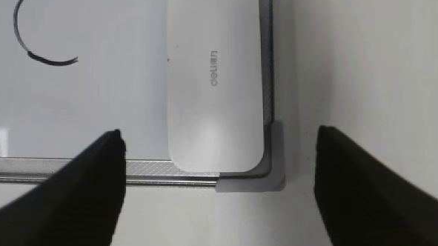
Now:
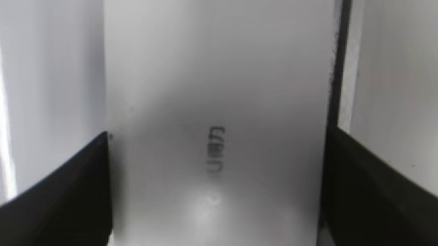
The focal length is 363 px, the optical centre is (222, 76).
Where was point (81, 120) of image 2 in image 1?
[142, 77]
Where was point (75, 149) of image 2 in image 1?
[138, 94]
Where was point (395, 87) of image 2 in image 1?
[312, 52]
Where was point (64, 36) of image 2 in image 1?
[136, 32]
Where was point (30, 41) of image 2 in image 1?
[119, 36]
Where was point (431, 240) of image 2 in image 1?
on the gripper
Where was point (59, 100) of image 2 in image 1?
[131, 66]
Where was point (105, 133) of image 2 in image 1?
on the gripper
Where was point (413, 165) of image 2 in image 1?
[329, 97]
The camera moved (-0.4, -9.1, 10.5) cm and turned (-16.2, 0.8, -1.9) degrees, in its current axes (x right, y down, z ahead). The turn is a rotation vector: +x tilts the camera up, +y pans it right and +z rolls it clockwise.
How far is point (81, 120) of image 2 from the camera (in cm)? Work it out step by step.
Match in image 1: (142, 77)
Lens distortion: small
Corrected for the turn = (142, 77) rotated by (16.2, -0.8, 1.9) degrees = (135, -31)
Shift in y = -31 - 120 = -151 px
Pixels from centre = -31 - 76 = -107 px
Depth = (focal length * move down - pixels from centre * move ahead) / shift = (363 * (-9.1) - (-107) * 10.5) / (-151) = (-3303.3 - (-1123.5)) / (-151) = -2179.8 / (-151) = 14.4 cm
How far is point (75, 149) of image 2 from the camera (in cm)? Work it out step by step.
Match in image 1: (138, 94)
Lens distortion: small
Corrected for the turn = (138, 94) rotated by (16.2, -0.8, 1.9) degrees = (131, -13)
Shift in y = -13 - 149 = -162 px
Pixels from centre = -13 - 76 = -89 px
Depth = (focal length * move down - pixels from centre * move ahead) / shift = (363 * (-9.1) - (-89) * 10.5) / (-162) = (-3303.3 - (-934.5)) / (-162) = -2368.8 / (-162) = 14.6 cm
